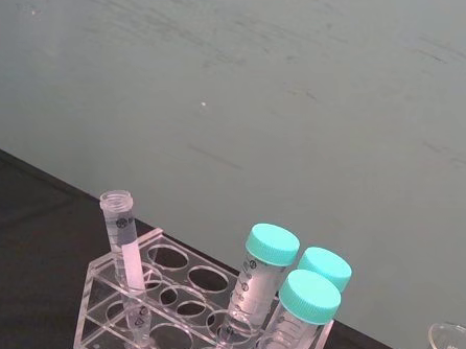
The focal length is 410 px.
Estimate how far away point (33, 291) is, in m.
0.322
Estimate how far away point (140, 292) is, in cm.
26.9
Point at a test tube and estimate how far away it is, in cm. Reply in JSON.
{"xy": [114, 202], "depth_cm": 23.8}
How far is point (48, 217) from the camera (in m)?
0.409
